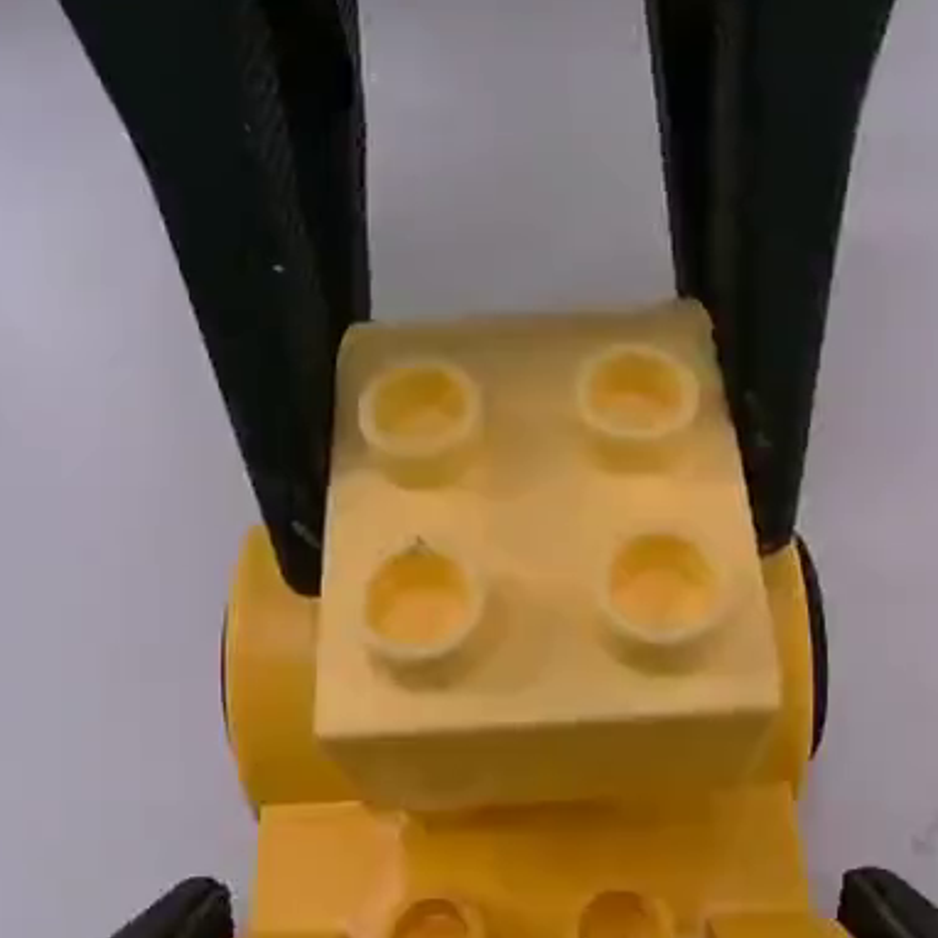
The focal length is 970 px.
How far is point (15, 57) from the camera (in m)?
0.213
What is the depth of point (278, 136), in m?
0.068
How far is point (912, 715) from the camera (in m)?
0.116
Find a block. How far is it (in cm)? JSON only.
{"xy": [546, 627], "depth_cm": 6.8}
